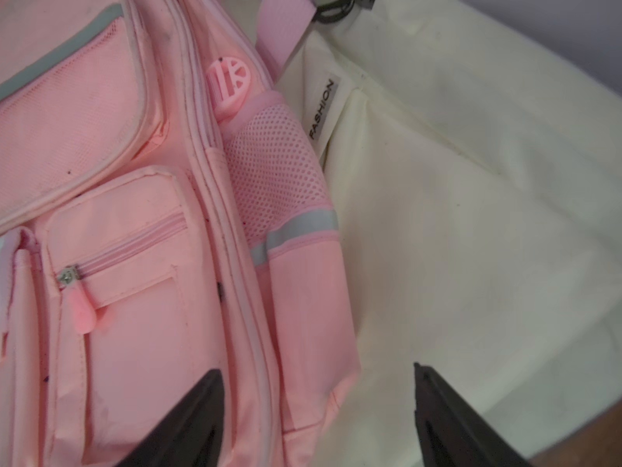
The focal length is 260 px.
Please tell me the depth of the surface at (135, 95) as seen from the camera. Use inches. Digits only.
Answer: 6.0
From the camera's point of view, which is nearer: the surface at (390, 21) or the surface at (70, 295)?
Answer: surface at (70, 295)
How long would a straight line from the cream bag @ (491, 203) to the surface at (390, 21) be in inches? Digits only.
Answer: 5.0
